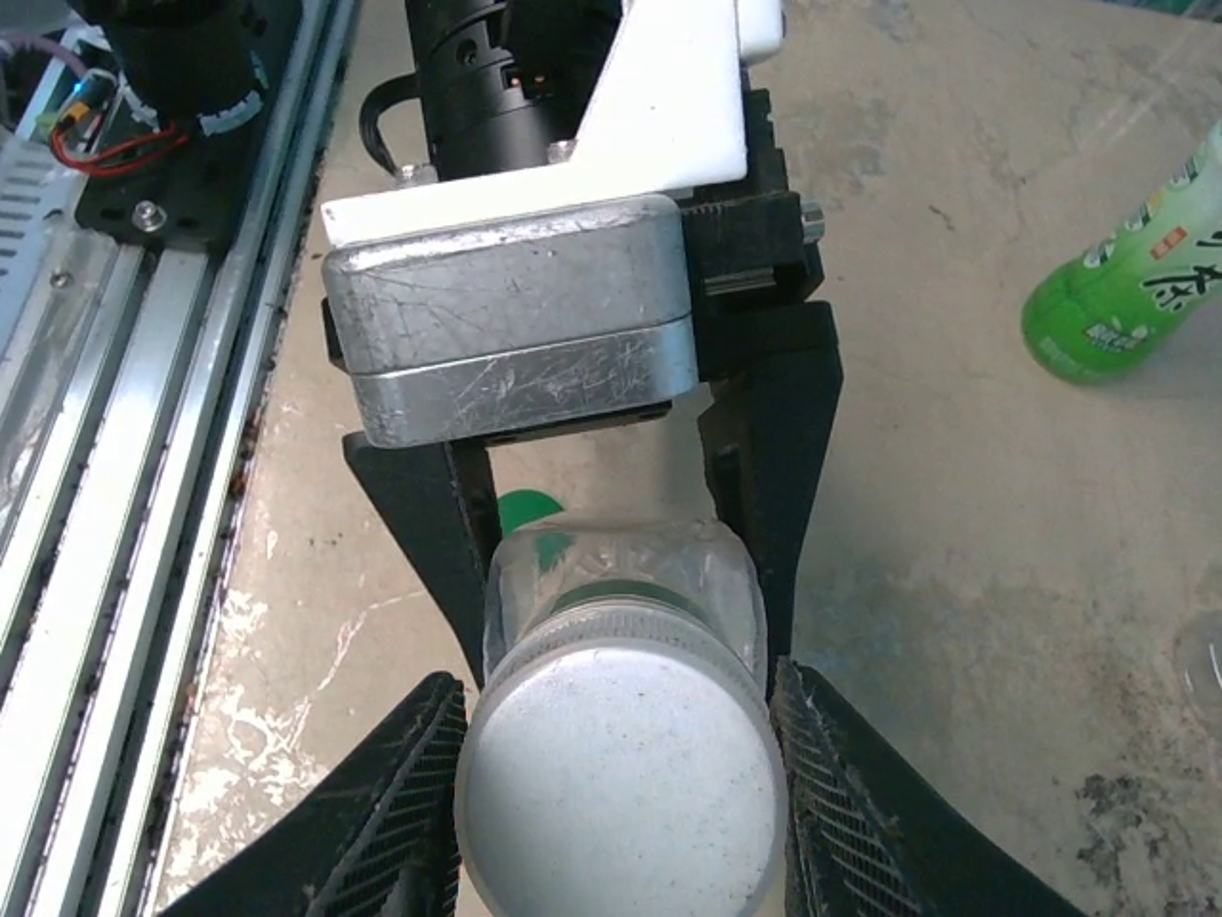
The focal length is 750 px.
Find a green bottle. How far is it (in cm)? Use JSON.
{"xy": [1117, 300], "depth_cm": 37.6}
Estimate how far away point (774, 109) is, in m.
0.481
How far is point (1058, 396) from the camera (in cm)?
42.3
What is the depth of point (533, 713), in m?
0.082
